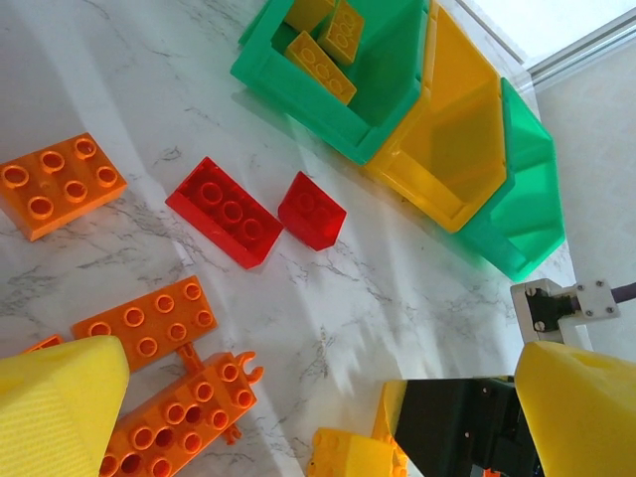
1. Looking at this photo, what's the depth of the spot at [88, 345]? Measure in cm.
8.4 cm.
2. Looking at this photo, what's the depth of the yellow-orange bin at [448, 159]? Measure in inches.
15.8 in.
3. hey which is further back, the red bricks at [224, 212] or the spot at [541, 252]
The spot at [541, 252].
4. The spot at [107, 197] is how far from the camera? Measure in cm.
19.3 cm.
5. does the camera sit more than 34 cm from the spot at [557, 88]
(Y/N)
Y.
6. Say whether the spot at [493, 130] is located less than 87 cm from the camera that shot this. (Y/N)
Y.
